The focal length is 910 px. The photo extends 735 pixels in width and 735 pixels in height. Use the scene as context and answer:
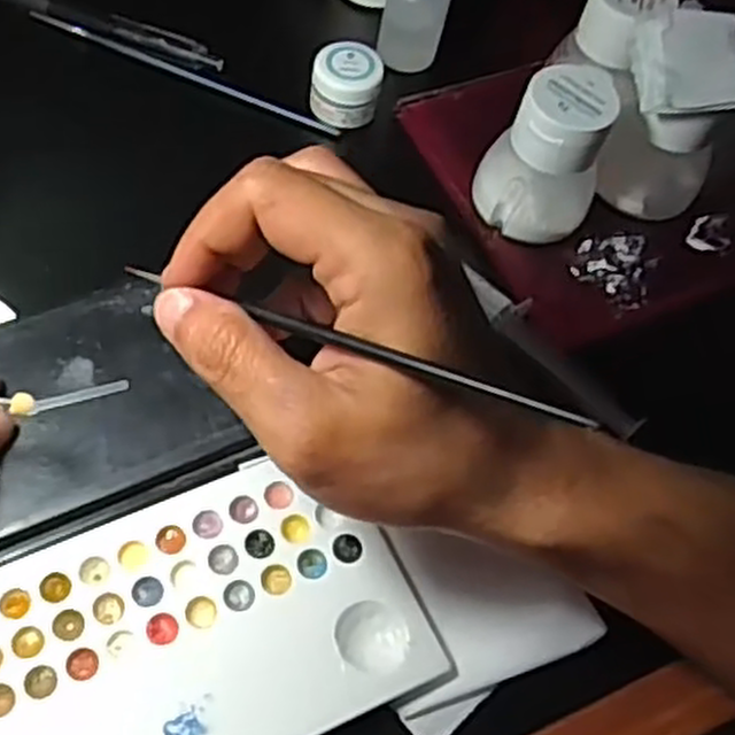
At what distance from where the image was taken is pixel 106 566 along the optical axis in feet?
1.01

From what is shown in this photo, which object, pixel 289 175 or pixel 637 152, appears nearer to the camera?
pixel 289 175

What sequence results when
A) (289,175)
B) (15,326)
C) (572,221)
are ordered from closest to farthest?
(289,175) → (15,326) → (572,221)

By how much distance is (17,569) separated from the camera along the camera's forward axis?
0.987 ft

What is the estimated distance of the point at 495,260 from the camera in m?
0.41

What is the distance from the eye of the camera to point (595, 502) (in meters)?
0.27

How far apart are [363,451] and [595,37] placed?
0.25 meters

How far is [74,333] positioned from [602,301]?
220 millimetres

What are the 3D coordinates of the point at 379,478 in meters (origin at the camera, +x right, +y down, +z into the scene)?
(0.003, 0.031, 0.256)

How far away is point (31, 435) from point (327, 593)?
12.0 cm

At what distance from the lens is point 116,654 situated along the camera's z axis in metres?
0.29

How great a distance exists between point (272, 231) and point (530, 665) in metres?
0.17

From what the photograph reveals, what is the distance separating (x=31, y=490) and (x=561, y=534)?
178mm

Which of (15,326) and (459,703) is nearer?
(459,703)

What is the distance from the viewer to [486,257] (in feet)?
1.34

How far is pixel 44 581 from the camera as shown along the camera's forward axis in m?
0.30

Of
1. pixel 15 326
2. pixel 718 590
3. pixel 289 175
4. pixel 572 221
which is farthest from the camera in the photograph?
pixel 572 221

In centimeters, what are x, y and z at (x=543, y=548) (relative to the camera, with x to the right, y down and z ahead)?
(5.0, 5.3, 27.3)

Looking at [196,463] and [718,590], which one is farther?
[196,463]

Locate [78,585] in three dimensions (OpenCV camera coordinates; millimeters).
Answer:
(-98, 74, 301)

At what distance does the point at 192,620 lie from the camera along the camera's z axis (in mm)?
302

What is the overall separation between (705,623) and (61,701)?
7.84 inches

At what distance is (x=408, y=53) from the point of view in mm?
460
